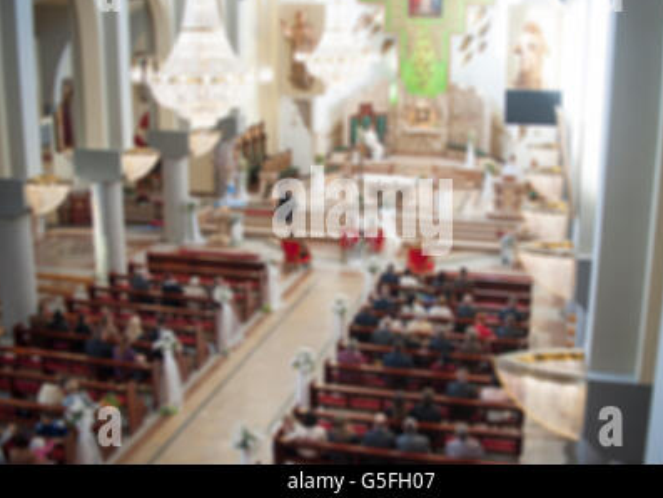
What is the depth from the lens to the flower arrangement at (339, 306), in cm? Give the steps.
Edges: (340, 295), (340, 315)
Physical size across the line of sight ≈ 34.4 cm
Size in the image = 315 - 295 = 20 px
Focal length ≈ 770 px
Depth = focal length × physical size / size in the image = 770 × 34.4 / 20 = 1324.4 cm
